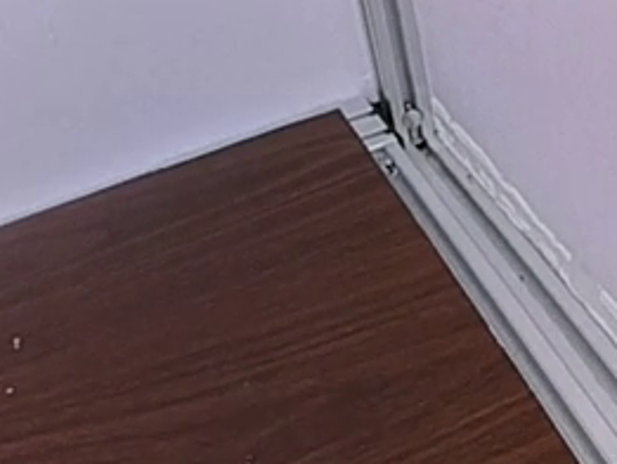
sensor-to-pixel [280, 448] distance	12 inches.
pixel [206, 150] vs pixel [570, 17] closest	Pixel [570, 17].
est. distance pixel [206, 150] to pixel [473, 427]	12 inches.
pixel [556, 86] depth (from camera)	13 inches.
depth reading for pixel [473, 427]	12 inches.
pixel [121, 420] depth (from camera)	13 inches.
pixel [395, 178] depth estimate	18 inches.
